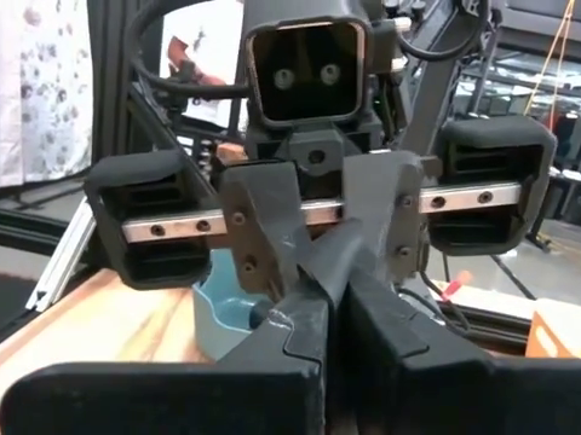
the spot at (553, 97) vs the spot at (184, 322) farther	The spot at (553, 97).
the spot at (213, 279) camera distance	44.6 centimetres.
the spot at (309, 144) vs the spot at (46, 122) farther	The spot at (46, 122).
